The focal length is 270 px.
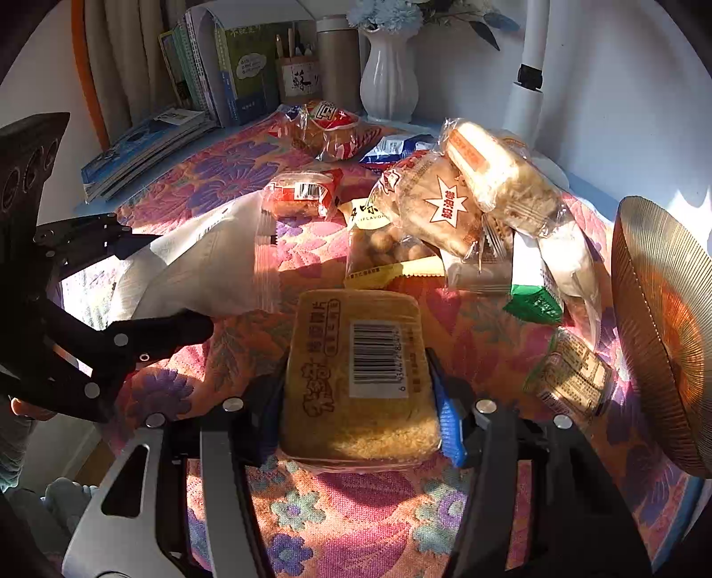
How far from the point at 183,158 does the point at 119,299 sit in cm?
40.7

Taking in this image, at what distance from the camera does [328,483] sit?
113 mm

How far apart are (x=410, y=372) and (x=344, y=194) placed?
20.3cm

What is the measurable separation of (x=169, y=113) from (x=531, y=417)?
0.815 m

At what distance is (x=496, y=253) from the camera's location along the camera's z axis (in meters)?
0.161

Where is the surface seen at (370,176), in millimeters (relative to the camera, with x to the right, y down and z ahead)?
(16, -116, 276)

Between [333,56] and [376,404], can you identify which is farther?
[333,56]

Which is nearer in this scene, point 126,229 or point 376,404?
point 376,404

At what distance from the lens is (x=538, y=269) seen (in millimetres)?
135

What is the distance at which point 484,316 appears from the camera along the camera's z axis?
0.169 metres

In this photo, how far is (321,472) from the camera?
0.380 feet

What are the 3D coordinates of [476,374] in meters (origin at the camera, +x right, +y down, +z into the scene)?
(0.071, 0.053, 0.146)

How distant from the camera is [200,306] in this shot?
11.7 centimetres

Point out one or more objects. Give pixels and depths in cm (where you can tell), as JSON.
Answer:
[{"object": "yellow-brown toast packet", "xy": [360, 378], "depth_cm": 9.4}, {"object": "ribbed golden bowl", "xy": [658, 329]}]

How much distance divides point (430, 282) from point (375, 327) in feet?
0.298

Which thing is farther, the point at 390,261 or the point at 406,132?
the point at 406,132

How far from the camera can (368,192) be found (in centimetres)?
25.7

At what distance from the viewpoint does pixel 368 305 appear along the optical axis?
0.118m
